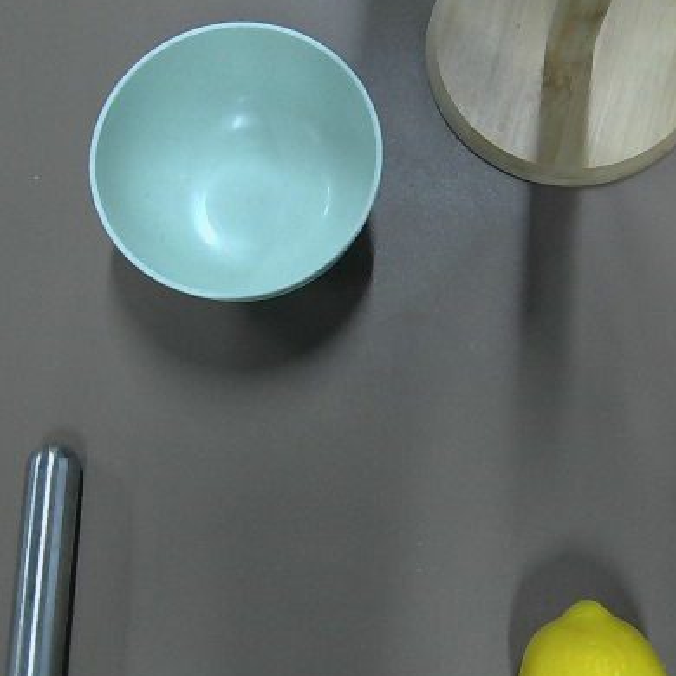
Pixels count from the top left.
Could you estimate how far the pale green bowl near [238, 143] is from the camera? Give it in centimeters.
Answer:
41.9 cm
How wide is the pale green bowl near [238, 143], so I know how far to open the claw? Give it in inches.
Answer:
5.3 in
